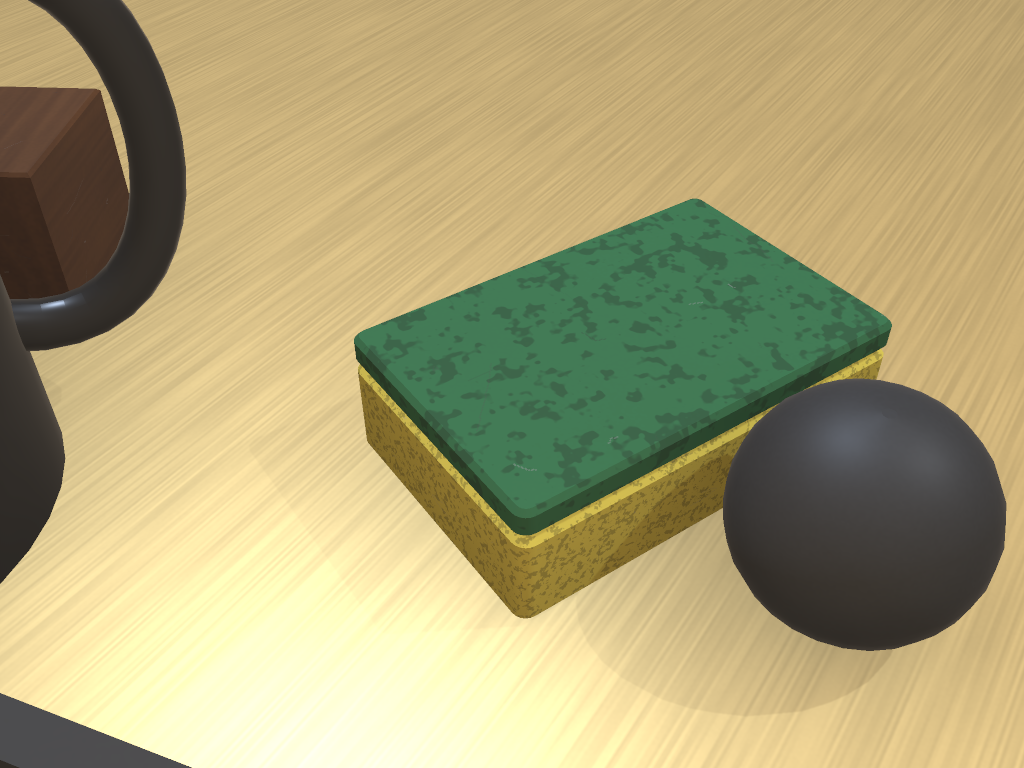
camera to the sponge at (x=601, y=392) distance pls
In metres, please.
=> 0.182
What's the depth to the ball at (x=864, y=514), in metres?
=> 0.150
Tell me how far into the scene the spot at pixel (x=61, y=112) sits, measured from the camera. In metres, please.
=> 0.236
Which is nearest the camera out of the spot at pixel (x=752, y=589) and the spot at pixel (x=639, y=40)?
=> spot at pixel (x=752, y=589)
